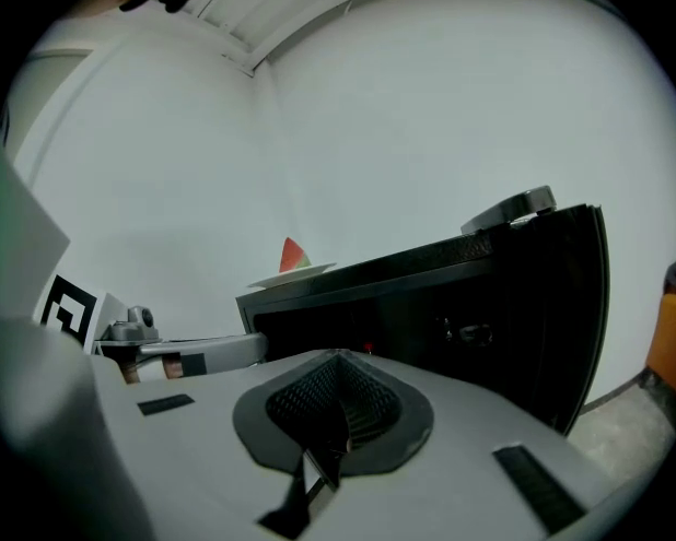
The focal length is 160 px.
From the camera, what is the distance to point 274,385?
0.063m

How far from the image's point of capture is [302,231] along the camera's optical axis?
66.1cm

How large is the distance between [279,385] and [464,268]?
14.0cm

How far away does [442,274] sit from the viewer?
11.5 cm

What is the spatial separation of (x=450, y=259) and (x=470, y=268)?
0.018 metres

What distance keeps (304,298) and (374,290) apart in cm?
8.0

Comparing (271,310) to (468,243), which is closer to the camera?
(468,243)

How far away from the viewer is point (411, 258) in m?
0.125

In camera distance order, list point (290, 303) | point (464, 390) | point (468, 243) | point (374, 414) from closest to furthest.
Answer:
point (464, 390) → point (374, 414) → point (468, 243) → point (290, 303)

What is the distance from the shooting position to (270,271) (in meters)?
0.674

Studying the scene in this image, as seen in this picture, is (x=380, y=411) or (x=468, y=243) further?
(x=468, y=243)

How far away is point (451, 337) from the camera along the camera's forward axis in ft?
0.530

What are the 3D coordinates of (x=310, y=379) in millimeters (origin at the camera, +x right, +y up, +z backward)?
(-15, -58, -79)

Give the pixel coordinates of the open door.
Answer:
(559, 305)

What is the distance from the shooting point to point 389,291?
136 millimetres

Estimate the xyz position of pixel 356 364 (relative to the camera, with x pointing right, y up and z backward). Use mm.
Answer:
(10, -55, -89)

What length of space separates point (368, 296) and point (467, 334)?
121 mm

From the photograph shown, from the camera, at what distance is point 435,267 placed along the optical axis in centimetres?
11.7
